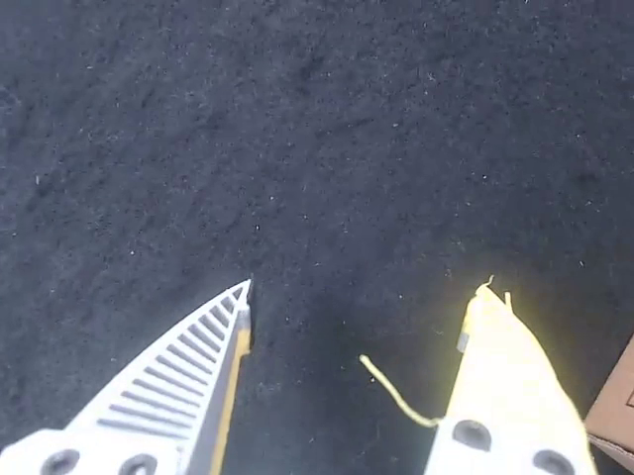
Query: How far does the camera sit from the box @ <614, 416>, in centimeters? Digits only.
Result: 17
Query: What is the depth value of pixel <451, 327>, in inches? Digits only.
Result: 7
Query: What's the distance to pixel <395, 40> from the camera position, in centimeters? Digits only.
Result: 20
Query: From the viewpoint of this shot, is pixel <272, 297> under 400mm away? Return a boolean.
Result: true
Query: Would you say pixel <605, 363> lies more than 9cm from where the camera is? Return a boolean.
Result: true
